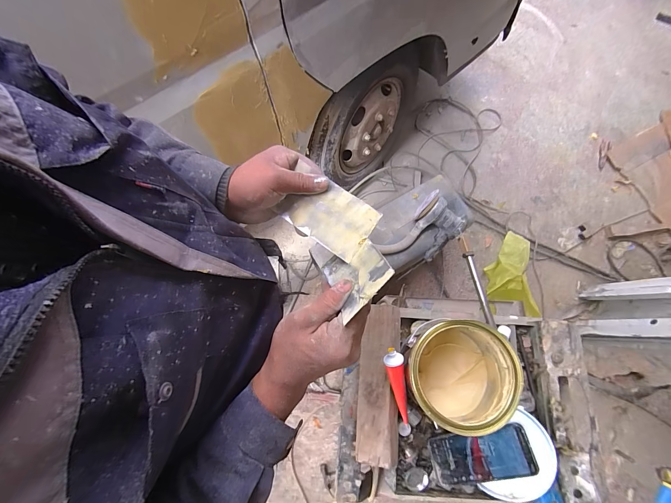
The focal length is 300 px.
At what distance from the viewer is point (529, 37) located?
1941mm

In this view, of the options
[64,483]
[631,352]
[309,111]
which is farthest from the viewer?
[631,352]

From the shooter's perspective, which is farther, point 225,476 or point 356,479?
point 356,479

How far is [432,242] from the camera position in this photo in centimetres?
116.3

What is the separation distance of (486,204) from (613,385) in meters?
1.007

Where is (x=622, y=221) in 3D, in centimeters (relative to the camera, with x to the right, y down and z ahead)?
(154.5, -16.2, 161.2)

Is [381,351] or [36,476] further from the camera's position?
[381,351]

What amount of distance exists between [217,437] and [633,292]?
1.699 metres

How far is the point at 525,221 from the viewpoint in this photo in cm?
160.8

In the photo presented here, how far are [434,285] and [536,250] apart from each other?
57.7cm

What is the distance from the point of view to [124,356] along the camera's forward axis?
194 millimetres

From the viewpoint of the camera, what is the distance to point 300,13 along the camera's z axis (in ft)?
2.251

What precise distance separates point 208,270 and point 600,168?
7.253 feet

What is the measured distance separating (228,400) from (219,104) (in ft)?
2.149

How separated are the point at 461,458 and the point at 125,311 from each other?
0.569 m

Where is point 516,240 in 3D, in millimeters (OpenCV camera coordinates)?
(911, -58, 1509)

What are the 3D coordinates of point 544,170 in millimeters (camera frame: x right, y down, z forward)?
(1190, -463, 1705)

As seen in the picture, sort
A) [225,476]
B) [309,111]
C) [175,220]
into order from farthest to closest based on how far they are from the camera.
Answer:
1. [309,111]
2. [225,476]
3. [175,220]

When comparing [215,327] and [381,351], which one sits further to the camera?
[381,351]

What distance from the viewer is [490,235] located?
5.177 ft

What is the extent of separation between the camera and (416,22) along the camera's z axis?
0.970 metres

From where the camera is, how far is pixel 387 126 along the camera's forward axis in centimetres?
137.7

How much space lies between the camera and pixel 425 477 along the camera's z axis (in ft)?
1.752
